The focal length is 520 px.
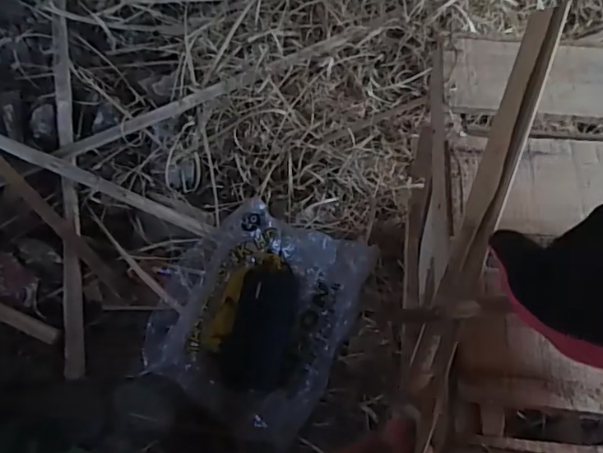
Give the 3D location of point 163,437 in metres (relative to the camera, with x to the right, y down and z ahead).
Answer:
(-0.174, 0.268, 0.661)

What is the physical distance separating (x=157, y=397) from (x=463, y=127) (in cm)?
53.5

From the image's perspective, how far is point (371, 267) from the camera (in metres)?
0.703

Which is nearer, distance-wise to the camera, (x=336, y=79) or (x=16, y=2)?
(x=336, y=79)

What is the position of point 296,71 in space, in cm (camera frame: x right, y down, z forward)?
(-0.7, -25.8, 87.3)

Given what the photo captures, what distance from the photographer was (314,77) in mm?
861

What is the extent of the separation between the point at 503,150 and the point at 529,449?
195 mm

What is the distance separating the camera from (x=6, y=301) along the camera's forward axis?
2.503 feet

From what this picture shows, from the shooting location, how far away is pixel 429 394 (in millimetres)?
306

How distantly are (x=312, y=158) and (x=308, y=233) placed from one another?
0.155 m

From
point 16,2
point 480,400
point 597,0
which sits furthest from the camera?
point 16,2

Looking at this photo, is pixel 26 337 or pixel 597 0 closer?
pixel 26 337

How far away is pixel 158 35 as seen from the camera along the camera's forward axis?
39.87 inches

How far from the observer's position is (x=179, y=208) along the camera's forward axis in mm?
813

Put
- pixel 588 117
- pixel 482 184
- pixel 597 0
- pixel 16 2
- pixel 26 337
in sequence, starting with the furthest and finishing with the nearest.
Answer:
pixel 16 2 > pixel 597 0 > pixel 26 337 > pixel 588 117 > pixel 482 184

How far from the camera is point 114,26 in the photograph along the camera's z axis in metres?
1.022

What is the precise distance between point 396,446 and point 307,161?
59.0cm

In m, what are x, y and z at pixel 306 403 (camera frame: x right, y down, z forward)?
(0.007, 0.228, 0.662)

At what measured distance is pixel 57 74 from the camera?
3.109 feet

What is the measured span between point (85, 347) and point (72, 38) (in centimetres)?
58.6

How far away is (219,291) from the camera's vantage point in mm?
729

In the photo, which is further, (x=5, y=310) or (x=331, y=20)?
(x=331, y=20)

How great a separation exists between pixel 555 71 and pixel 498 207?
0.620 feet
